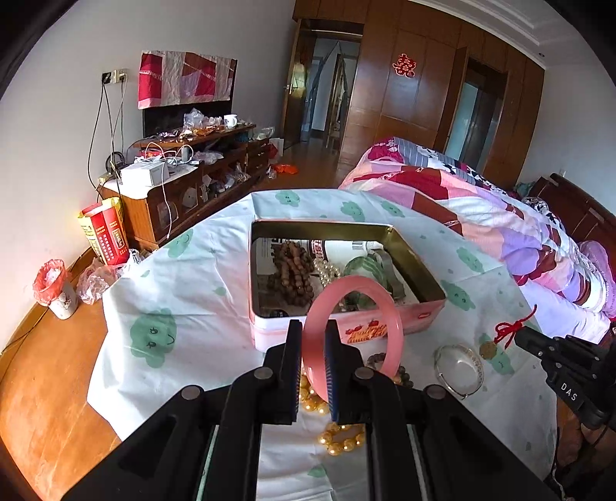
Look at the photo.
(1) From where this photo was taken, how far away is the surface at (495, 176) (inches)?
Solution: 90.4
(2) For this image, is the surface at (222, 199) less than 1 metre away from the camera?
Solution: No
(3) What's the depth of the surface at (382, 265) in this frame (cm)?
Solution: 28.8
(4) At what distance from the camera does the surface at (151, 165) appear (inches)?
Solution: 33.2
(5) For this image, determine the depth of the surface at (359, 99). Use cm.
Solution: 248.1
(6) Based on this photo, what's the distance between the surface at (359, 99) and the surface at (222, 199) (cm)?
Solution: 231.3
